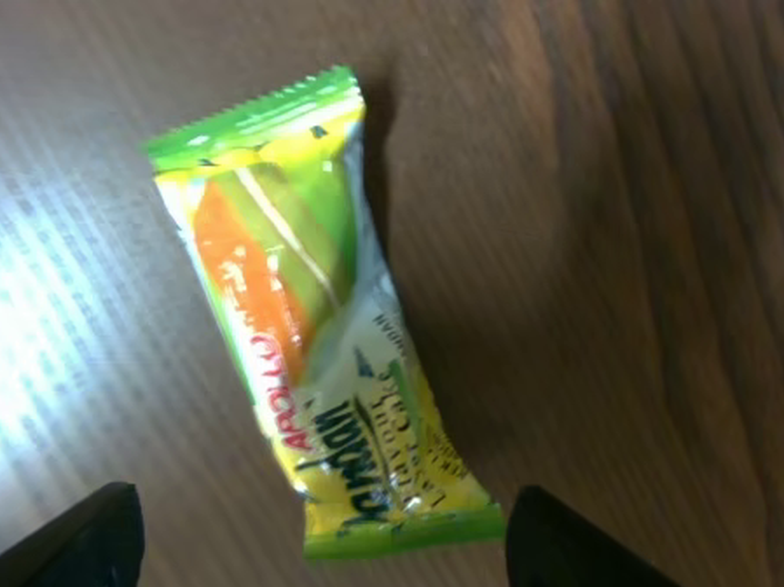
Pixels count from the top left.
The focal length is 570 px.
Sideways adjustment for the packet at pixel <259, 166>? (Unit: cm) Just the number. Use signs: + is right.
-1.3
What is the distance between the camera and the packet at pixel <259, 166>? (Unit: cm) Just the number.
13.1
